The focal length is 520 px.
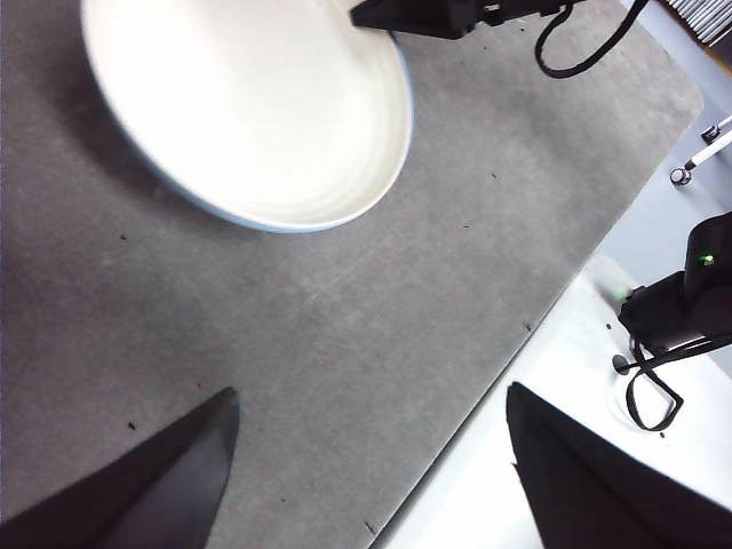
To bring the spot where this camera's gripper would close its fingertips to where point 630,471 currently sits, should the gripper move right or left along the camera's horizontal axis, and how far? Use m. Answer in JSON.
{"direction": "right", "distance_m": 0.039}

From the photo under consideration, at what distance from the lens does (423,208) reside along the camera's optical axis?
0.47 meters

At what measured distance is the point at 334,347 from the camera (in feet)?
1.23

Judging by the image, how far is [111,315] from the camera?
0.32m

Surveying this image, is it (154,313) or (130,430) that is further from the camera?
(154,313)

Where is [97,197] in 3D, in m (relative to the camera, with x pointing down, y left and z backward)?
(-0.052, 0.183, -0.346)

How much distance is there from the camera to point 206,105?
371 mm

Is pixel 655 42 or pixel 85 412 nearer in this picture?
pixel 85 412

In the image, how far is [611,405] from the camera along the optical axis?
462mm

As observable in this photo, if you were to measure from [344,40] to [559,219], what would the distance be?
0.923 feet

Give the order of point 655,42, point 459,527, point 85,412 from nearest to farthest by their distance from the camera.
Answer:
point 85,412
point 459,527
point 655,42

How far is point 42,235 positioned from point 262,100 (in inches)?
6.71

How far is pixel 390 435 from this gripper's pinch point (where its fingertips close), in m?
0.26

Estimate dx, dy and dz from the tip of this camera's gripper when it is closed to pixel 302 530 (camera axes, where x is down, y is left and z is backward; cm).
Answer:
(12.5, 4.5, -19.4)

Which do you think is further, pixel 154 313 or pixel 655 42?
pixel 655 42

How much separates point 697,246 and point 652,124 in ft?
1.14

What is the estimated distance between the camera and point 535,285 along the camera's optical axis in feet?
1.60

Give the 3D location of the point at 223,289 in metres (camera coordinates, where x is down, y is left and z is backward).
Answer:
(0.010, 0.104, -0.357)

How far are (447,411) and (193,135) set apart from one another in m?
0.27

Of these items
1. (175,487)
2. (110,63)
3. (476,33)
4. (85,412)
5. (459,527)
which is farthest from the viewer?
(476,33)

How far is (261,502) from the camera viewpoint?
31.3 cm

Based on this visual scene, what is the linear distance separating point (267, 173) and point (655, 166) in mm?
527

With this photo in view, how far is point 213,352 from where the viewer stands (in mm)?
337

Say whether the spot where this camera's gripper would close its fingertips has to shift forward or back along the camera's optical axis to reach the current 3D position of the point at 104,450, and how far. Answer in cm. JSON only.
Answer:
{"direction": "forward", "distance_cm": 16.7}

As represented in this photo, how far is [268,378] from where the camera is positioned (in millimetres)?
346

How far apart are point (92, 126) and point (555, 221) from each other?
425mm

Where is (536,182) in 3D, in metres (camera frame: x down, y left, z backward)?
(-0.099, -0.173, -0.554)
